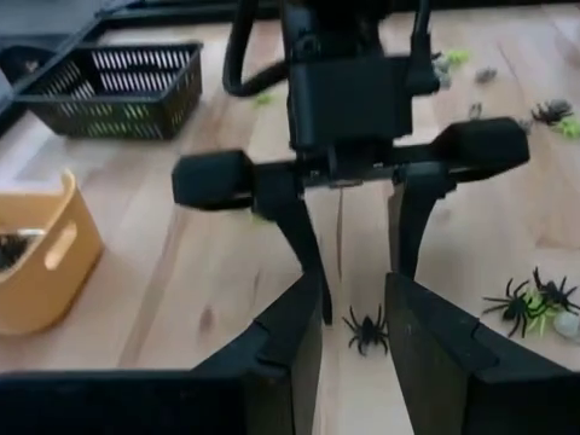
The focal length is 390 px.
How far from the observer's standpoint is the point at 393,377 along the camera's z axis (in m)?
0.208

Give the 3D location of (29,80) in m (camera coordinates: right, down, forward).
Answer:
(-0.252, -0.133, 0.397)

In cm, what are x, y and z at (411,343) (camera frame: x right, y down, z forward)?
(2.6, 2.7, 8.1)

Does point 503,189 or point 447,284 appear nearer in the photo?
point 447,284

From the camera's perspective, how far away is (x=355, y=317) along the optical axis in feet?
0.774

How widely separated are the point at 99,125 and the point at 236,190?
0.248 metres

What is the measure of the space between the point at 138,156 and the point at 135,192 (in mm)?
52

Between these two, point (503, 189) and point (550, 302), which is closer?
point (550, 302)

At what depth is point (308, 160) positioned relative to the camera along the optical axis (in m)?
0.216

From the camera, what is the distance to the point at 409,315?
0.082 m

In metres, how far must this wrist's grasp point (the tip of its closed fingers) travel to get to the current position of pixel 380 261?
0.159

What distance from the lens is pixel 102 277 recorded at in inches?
11.19

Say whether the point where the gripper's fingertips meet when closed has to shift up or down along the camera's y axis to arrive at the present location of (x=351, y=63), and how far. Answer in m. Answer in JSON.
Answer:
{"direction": "up", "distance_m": 0.085}

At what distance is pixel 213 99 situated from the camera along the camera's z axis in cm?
43.5

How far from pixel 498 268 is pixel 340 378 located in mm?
125

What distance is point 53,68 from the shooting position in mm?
419

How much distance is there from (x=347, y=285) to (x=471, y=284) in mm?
79

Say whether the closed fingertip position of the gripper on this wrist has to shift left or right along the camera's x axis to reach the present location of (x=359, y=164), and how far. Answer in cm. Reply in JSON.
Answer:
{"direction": "right", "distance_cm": 2.0}

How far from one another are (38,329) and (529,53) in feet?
1.732

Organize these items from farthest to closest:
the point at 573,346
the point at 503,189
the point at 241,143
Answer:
the point at 241,143
the point at 503,189
the point at 573,346

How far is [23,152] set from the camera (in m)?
0.409

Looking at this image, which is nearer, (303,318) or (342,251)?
(303,318)

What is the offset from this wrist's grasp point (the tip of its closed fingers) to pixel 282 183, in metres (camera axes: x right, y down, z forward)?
(-0.022, -0.038, 0.101)

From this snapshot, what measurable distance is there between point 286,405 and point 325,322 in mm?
187

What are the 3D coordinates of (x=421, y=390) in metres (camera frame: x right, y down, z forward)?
(0.026, 0.035, 0.076)

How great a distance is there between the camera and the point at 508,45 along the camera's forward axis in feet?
1.452

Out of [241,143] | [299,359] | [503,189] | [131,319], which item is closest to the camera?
[299,359]
